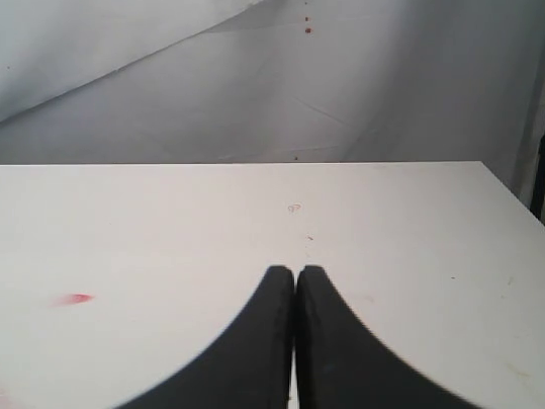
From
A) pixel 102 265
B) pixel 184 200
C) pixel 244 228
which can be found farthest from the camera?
pixel 184 200

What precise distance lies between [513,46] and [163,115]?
0.68 m

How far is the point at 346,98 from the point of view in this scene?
96.0 centimetres

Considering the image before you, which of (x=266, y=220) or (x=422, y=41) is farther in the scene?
(x=422, y=41)

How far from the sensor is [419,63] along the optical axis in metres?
0.94

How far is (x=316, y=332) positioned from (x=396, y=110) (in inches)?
37.17

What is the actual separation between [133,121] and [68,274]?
1.764 ft

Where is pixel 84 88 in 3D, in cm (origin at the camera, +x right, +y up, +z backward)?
(-34.5, 21.3, -92.6)

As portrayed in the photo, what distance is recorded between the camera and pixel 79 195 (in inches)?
24.38

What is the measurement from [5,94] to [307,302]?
97.7cm

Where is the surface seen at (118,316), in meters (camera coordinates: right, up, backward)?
(-0.129, -0.093, -0.428)

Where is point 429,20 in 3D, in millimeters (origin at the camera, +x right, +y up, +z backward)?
(288, 337, -902)

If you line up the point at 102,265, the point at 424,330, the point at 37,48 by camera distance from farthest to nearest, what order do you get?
1. the point at 37,48
2. the point at 102,265
3. the point at 424,330

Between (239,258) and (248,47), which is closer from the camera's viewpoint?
(239,258)

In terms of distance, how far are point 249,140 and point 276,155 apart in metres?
0.06

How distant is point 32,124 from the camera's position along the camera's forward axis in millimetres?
955

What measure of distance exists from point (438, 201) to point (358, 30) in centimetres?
43.8

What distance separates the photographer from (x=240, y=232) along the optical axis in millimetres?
545

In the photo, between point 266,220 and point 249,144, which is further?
point 249,144

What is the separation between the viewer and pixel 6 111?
0.93 metres

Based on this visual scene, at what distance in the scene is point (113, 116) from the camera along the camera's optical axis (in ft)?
3.14

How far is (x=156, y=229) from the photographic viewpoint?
55.1 cm

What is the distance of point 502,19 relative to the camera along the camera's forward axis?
904 millimetres
